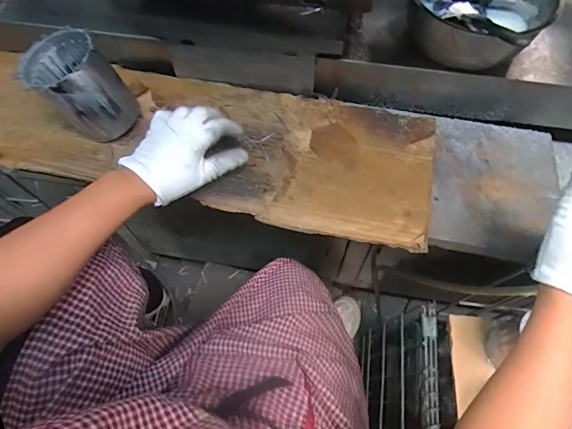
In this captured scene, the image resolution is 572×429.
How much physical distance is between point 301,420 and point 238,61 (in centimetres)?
47.8

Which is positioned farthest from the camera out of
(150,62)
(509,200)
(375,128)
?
(150,62)

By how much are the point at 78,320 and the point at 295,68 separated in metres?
0.419

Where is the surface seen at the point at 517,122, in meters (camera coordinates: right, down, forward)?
(0.345, -0.138, 0.591)

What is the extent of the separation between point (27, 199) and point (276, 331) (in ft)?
1.475

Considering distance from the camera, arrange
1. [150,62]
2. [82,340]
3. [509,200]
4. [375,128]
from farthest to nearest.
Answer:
[150,62], [375,128], [509,200], [82,340]

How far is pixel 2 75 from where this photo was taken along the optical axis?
23.99 inches

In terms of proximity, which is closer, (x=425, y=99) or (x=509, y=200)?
(x=509, y=200)

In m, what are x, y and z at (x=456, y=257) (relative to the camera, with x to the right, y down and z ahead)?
(0.381, 0.096, 0.886)

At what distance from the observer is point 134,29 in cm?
57.0

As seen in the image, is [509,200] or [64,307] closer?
[64,307]

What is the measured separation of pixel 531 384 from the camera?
0.321 meters

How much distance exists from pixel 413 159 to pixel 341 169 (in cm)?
9.9

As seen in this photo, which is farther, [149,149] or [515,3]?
[515,3]

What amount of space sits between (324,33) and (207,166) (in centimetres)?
25.6

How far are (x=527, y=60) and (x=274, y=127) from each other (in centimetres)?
35.8

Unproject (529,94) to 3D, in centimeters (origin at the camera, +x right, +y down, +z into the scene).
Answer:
(33.2, -16.4, 54.2)

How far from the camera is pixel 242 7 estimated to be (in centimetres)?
56.2

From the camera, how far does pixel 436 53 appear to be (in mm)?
514

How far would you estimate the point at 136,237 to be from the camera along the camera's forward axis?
1.103 metres

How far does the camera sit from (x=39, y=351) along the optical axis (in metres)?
0.402

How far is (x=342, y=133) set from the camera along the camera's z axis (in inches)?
21.70

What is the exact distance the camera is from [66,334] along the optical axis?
1.355 ft
